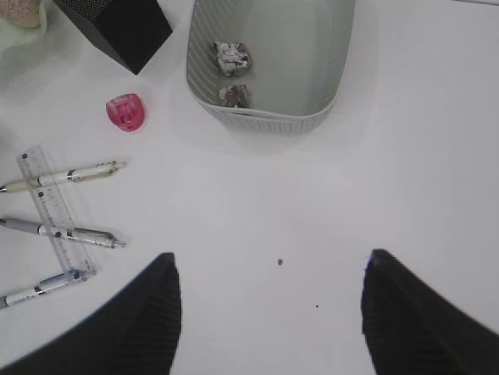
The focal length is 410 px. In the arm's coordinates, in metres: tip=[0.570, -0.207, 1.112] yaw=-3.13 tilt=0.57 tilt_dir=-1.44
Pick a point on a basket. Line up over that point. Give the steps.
Basket: at (294, 30)
Going straight down, the gripper lands at: (285, 242)
Gap right in the image ≈ 0.013 m
Gap up in the image ≈ 0.249 m
Image right, in the arm's axes = (cos(yaw), sin(yaw)) = (cos(-3.13), sin(-3.13)) = (-1.000, -0.012)
Image up, in the arm's axes = (-sin(yaw), cos(yaw)) = (0.012, -1.000)
Move = gap right × image right + gap up × image up = 0.013 × (-1.000, -0.012) + 0.249 × (0.012, -1.000) = (-0.010, -0.249) m
Target = tip + move = (0.570, -0.207) + (-0.010, -0.249) = (0.560, -0.456) m
Length of the move = √((-0.010)² + (-0.249)²) = 0.249 m
Lined up before the move (within 0.02 m)? 0.249 ≥ 0.02, so no
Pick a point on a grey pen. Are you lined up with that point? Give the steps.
Grey pen: at (102, 238)
Going straight down, the gripper lands at: (285, 242)
Gap right in the image ≈ -0.196 m
Gap up in the image ≈ 0.006 m
Image right, in the arm's axes = (cos(yaw), sin(yaw)) = (cos(-3.13), sin(-3.13)) = (-1.000, -0.012)
Image up, in the arm's axes = (-sin(yaw), cos(yaw)) = (0.012, -1.000)
Move = gap right × image right + gap up × image up = -0.196 × (-1.000, -0.012) + 0.006 × (0.012, -1.000) = (0.196, -0.004) m
Target = tip + move = (0.570, -0.207) + (0.196, -0.004) = (0.766, -0.211) m
Length of the move = √(0.196² + (-0.004)²) = 0.196 m
Lined up (within 0.02 m)? 0.196 ≥ 0.02, so no
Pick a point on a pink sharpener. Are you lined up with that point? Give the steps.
Pink sharpener: at (124, 109)
Going straight down, the gripper lands at: (285, 242)
Gap right in the image ≈ -0.181 m
Gap up in the image ≈ 0.151 m
Image right, in the arm's axes = (cos(yaw), sin(yaw)) = (cos(-3.13), sin(-3.13)) = (-1.000, -0.012)
Image up, in the arm's axes = (-sin(yaw), cos(yaw)) = (0.012, -1.000)
Move = gap right × image right + gap up × image up = -0.181 × (-1.000, -0.012) + 0.151 × (0.012, -1.000) = (0.183, -0.149) m
Target = tip + move = (0.570, -0.207) + (0.183, -0.149) = (0.753, -0.356) m
Length of the move = √(0.183² + (-0.149)²) = 0.236 m
Lined up (within 0.02 m)? 0.236 ≥ 0.02, so no
